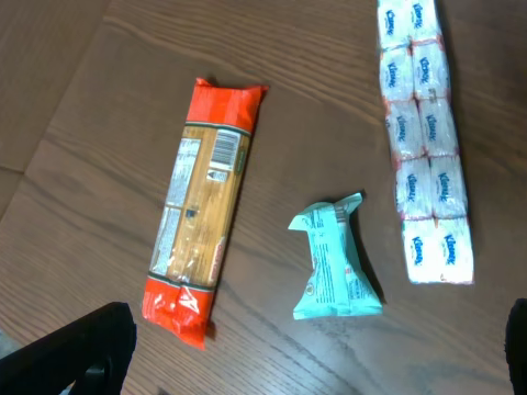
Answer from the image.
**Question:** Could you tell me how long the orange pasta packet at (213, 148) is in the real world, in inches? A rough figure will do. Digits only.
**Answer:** 11

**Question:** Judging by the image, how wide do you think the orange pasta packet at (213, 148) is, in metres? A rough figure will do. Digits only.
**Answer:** 0.08

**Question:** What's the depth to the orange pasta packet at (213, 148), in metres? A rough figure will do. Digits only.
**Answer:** 0.40

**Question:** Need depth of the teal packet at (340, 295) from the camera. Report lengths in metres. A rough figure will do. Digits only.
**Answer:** 0.34

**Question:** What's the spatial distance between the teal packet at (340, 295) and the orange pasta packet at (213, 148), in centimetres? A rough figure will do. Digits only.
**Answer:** 21

